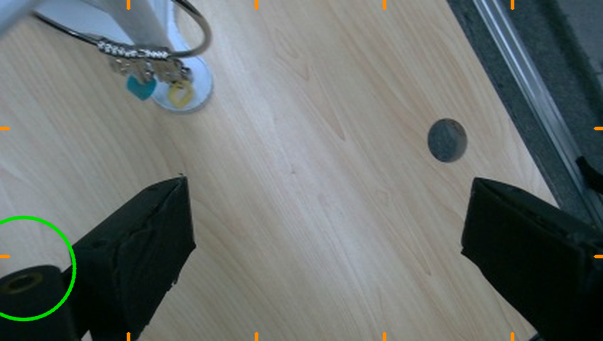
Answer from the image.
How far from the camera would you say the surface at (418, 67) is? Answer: approx. 34 cm
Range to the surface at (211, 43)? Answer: approx. 30 cm
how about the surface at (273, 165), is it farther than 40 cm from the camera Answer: no
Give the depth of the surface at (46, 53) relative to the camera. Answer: approx. 27 cm
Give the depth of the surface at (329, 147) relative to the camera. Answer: approx. 32 cm
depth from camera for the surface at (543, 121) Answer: approx. 107 cm
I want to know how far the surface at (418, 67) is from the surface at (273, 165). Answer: approx. 19 cm
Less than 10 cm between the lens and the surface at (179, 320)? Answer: no
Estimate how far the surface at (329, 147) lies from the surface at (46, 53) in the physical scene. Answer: approx. 27 cm
